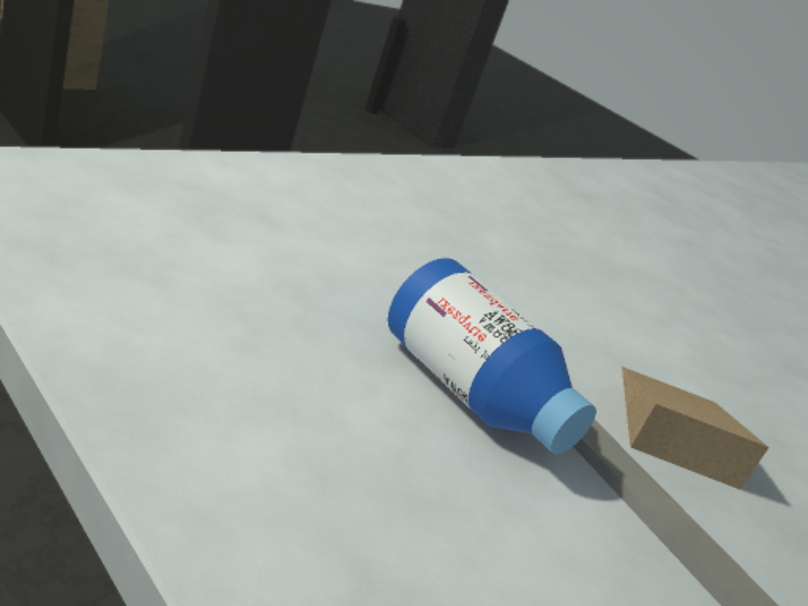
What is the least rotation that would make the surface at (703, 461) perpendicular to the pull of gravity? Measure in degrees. 90
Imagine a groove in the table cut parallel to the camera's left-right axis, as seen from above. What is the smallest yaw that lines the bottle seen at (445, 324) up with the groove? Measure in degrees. 51
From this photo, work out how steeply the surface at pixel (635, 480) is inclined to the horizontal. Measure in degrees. 1
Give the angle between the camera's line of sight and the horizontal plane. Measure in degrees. 28
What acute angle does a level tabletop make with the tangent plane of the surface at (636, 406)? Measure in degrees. 90
